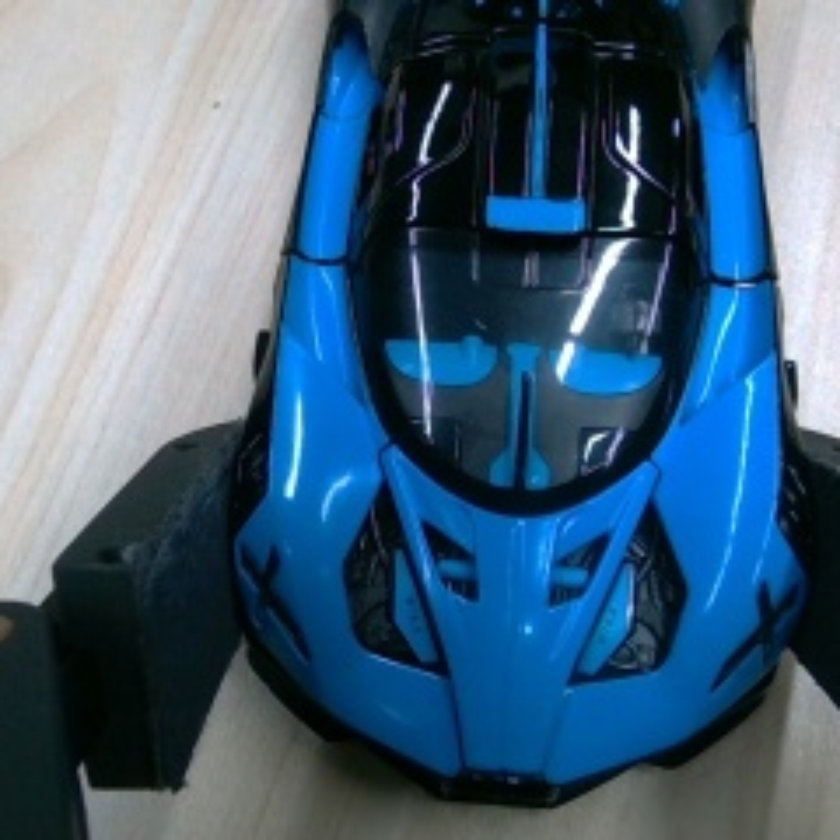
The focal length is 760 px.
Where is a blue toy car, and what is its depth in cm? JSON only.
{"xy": [516, 565], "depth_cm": 7.5}
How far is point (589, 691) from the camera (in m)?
0.074
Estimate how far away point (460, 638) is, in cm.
7.5
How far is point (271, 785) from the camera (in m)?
0.100
